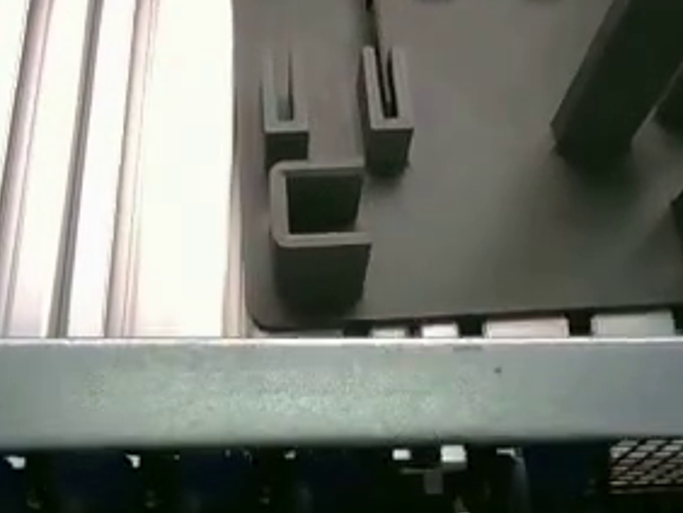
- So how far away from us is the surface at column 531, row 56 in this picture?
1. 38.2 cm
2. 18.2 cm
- 1
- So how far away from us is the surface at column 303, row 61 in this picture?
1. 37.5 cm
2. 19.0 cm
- 1
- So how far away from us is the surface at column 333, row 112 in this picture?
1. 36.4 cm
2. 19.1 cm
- 1
